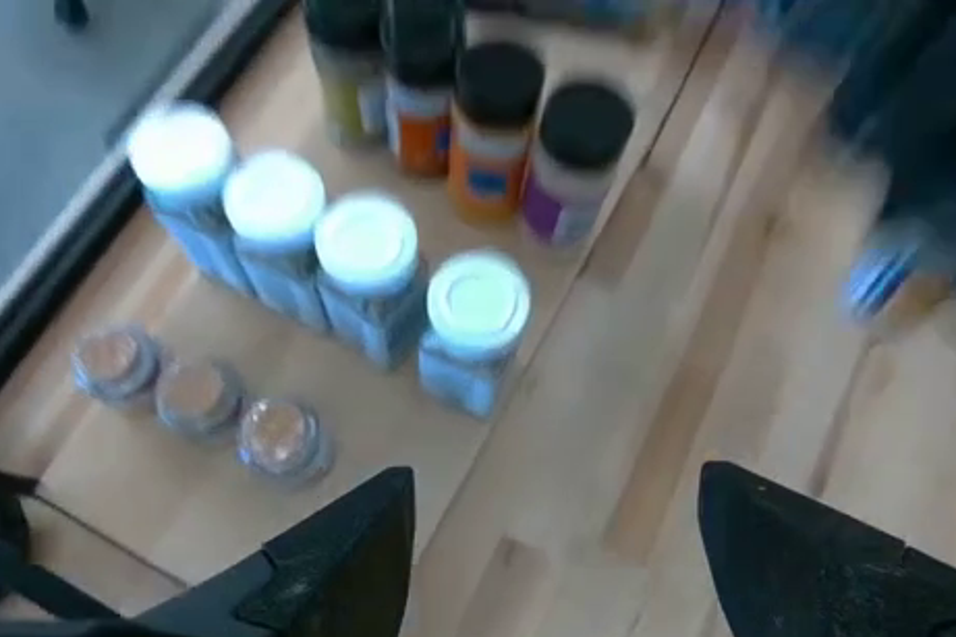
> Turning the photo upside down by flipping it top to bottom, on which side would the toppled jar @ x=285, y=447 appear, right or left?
left
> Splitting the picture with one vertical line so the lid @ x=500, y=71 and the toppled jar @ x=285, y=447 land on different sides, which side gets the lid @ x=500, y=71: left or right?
right
